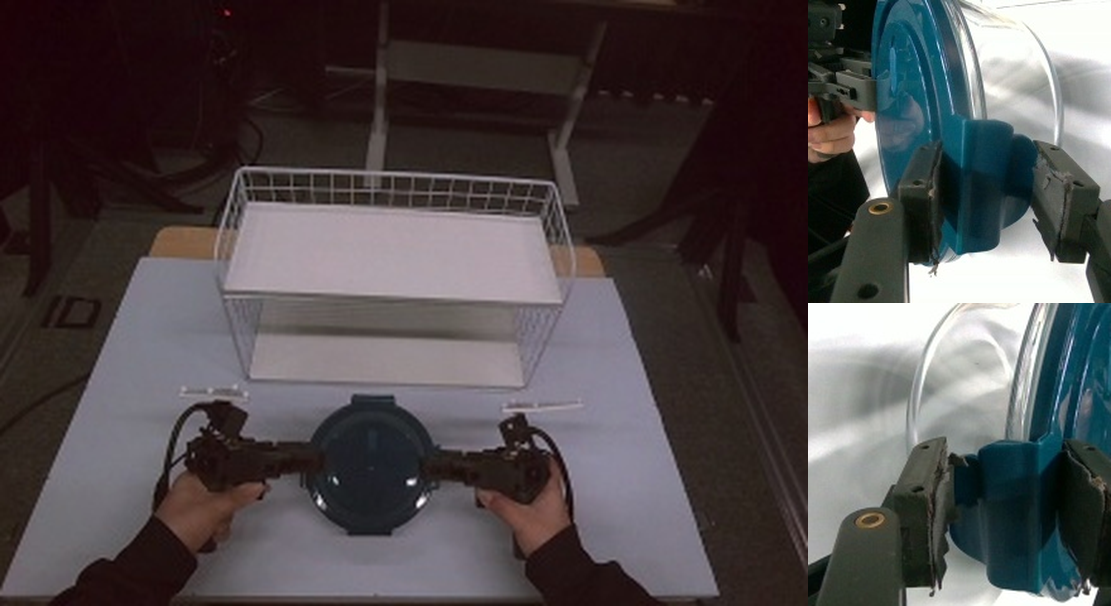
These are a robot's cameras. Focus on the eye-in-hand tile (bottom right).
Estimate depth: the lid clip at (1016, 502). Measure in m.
Roughly 0.095 m from the viewpoint.
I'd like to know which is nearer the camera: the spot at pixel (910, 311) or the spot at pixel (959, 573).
The spot at pixel (959, 573) is the nearer one.
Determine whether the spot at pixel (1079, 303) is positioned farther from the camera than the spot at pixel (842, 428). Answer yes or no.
no
